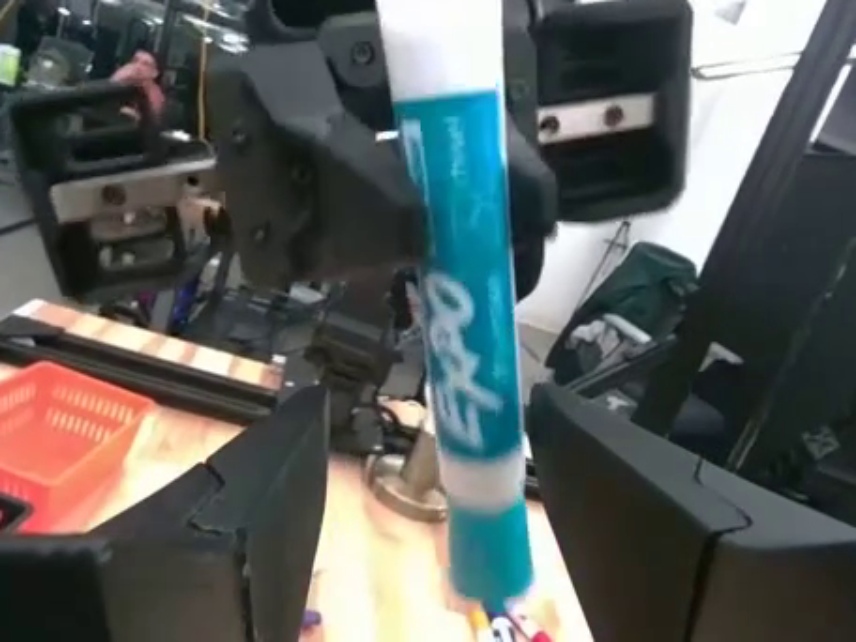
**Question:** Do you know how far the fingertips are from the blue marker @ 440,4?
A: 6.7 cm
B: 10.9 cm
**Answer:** A

